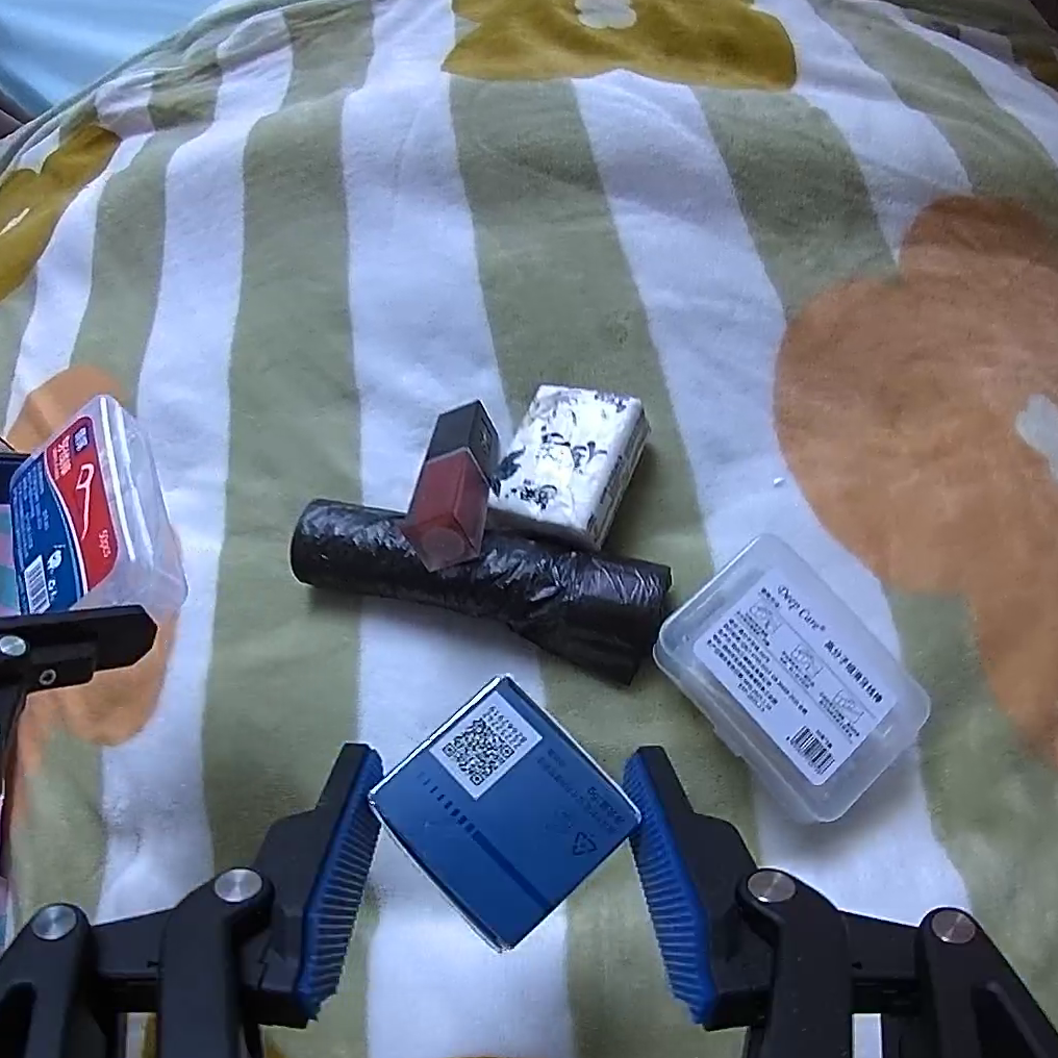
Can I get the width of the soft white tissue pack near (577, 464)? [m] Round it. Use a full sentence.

The physical width of the soft white tissue pack near (577, 464) comes out to 0.05 meters.

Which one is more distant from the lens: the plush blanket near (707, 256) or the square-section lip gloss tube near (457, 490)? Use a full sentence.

Of the two, the plush blanket near (707, 256) and the square-section lip gloss tube near (457, 490), the farther is the plush blanket.

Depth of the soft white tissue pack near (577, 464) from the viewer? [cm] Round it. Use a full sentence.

Measured from the camera, the soft white tissue pack near (577, 464) is 23 centimeters away.

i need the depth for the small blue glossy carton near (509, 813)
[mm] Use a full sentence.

The small blue glossy carton near (509, 813) appears at a camera distance of 105 millimeters.

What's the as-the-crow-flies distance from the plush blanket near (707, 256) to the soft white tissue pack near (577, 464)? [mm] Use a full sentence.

The actual distance between the plush blanket near (707, 256) and the soft white tissue pack near (577, 464) is close to 138 millimeters.

